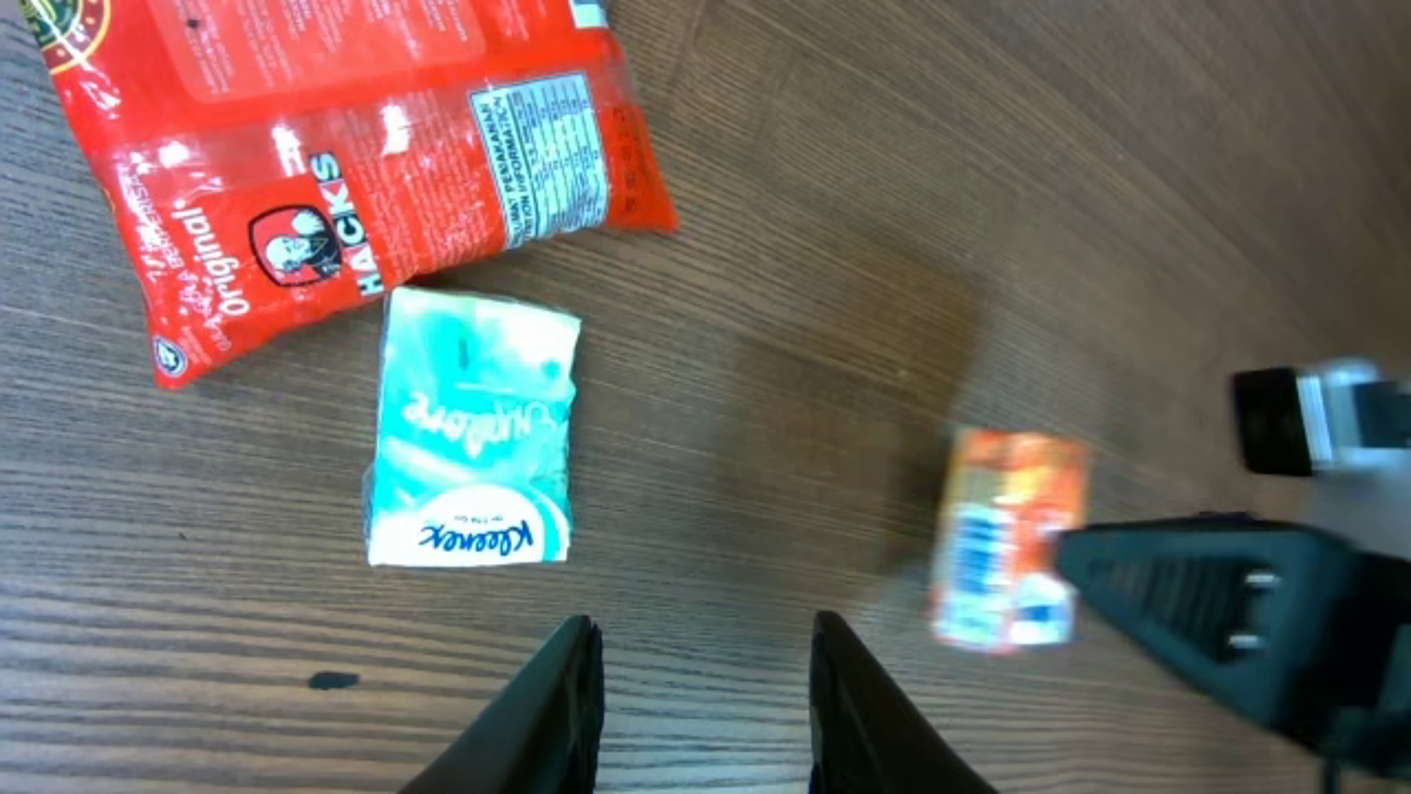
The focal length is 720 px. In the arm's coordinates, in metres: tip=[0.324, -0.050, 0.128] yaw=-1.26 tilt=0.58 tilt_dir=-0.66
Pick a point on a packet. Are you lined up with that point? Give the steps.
Packet: pixel (468, 475)
Where the gripper would land: (504, 472)
Offset right in the picture: about -0.009 m
Offset up in the picture: about 0.000 m
Picture right, in the arm's axes = (cos(yaw), sin(yaw)) = (cos(-1.26), sin(-1.26)) = (0.306, -0.952)
Picture up, in the arm's axes = (-sin(yaw), cos(yaw)) = (0.952, 0.306)
Move = offset right * picture right + offset up * picture up = -0.009 * (0.306, -0.952) + 0.000 * (0.952, 0.306) = (-0.003, 0.009) m
Goal = tip + move = (0.324, -0.050) + (-0.003, 0.009) = (0.321, -0.041) m
Distance to move = sqrt((-0.003)^2 + 0.009^2) = 0.009 m
Lined up (within 0.02 m)? 0.009 < 0.02, so yes
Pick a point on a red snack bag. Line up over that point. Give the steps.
Red snack bag: pixel (340, 144)
Where the gripper would land: (504, 472)
Offset right in the picture: about -0.035 m
Offset up in the picture: about 0.081 m
Picture right, in the arm's axes = (cos(yaw), sin(yaw)) = (cos(-1.26), sin(-1.26)) = (0.306, -0.952)
Picture up, in the arm's axes = (-sin(yaw), cos(yaw)) = (0.952, 0.306)
Move = offset right * picture right + offset up * picture up = -0.035 * (0.306, -0.952) + 0.081 * (0.952, 0.306) = (0.066, 0.058) m
Goal = tip + move = (0.324, -0.050) + (0.066, 0.058) = (0.390, 0.008) m
Distance to move = sqrt(0.066^2 + 0.058^2) = 0.088 m
Lined up before the move (within 0.02 m)? 0.088 >= 0.02, so no
